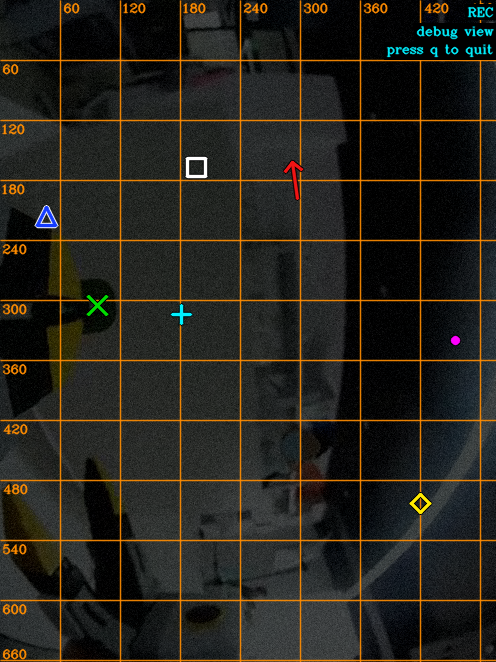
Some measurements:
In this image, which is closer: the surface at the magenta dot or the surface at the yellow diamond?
The surface at the magenta dot
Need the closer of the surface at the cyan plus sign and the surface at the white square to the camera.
The surface at the white square
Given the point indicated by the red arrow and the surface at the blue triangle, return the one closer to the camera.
The surface at the blue triangle
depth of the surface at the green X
Roughly 11 cm
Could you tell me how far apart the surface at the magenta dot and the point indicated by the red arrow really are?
Roughly 218 cm
